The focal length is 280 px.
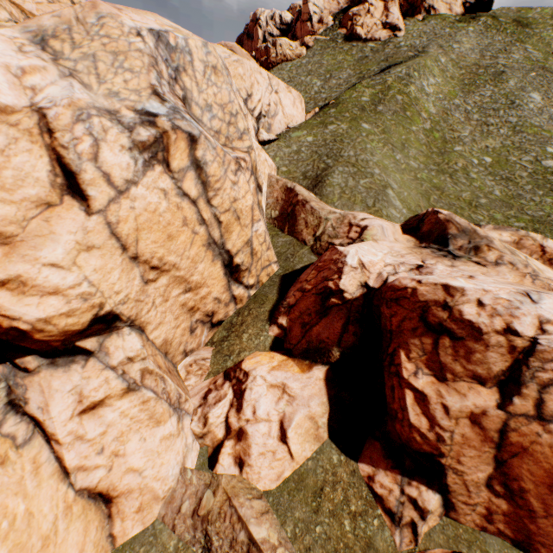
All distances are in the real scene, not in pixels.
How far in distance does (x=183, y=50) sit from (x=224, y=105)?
2.91 m

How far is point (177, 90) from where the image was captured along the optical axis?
1306 centimetres

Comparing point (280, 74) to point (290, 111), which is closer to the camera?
point (290, 111)

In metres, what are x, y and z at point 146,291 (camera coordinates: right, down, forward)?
(-5.55, 0.65, 11.80)

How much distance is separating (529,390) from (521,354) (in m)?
1.22

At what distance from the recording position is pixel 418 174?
96.9 ft

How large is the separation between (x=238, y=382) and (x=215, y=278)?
5.73 meters

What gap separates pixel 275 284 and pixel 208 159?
998 centimetres

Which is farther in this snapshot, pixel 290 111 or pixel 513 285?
pixel 290 111

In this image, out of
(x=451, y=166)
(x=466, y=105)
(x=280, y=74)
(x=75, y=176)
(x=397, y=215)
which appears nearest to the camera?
(x=75, y=176)

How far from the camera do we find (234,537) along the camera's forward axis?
994cm

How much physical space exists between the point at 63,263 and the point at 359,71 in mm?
64050

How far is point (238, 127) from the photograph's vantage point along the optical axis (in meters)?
16.0

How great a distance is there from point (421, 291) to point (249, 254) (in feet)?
33.1

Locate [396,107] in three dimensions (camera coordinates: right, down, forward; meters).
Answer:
(15.74, -22.22, 36.38)

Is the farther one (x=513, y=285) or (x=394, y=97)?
(x=394, y=97)

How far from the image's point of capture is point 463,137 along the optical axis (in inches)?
1384

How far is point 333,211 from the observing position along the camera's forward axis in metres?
22.9

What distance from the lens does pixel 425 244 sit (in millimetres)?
20531

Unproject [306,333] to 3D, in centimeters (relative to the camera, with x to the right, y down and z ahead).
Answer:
(169, 320, 1565)

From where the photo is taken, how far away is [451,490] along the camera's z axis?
10.1 m

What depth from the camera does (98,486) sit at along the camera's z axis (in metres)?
10.3

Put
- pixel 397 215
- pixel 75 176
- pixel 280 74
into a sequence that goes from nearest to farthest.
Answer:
pixel 75 176 < pixel 397 215 < pixel 280 74
